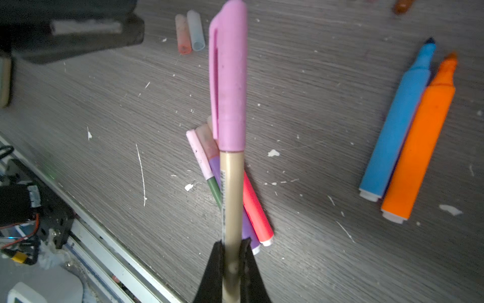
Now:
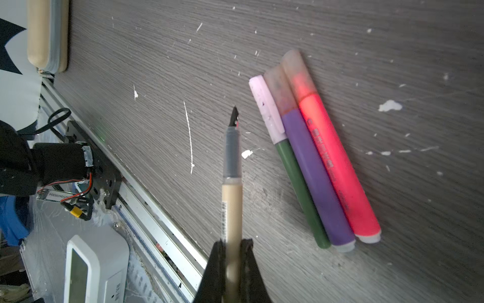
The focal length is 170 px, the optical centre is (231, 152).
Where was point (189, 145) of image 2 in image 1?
[141, 181]
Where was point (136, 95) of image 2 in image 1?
[90, 136]
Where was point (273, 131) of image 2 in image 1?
[204, 171]
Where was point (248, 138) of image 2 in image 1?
[189, 174]
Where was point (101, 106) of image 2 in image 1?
[51, 145]
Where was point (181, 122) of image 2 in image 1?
[134, 161]
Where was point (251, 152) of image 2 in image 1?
[192, 186]
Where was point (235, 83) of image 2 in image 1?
[177, 131]
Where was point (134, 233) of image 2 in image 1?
[89, 269]
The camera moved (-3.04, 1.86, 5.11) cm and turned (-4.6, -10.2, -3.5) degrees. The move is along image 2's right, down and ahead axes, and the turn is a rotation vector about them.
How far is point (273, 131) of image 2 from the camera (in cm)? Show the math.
Match in image 1: (204, 171)
Lens distortion: small
With the camera's turn undone = (204, 171) rotated by (4.6, 10.2, 3.5) degrees = (234, 156)
Shift in x = 234 − 273 = -39 px
Pixels from centre = 234 − 231 = 3 px
Depth = (focal length × move right − pixels from centre × move ahead) / shift = (170 × (-3.04) − 3 × 5.11) / (-39) = (-516.8 − 15.33) / (-39) = -532.13 / (-39) = 13.6 cm
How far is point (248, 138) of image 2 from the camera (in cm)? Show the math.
Match in image 1: (189, 174)
Lens distortion: small
With the camera's turn undone = (189, 174) rotated by (4.6, 10.2, 3.5) degrees = (219, 158)
Shift in x = 219 − 248 = -29 px
Pixels from centre = 219 − 231 = -12 px
Depth = (focal length × move right − pixels from centre × move ahead) / shift = (170 × (-3.04) − (-12) × 5.11) / (-29) = (-516.8 − (-61.32)) / (-29) = -455.48 / (-29) = 15.7 cm
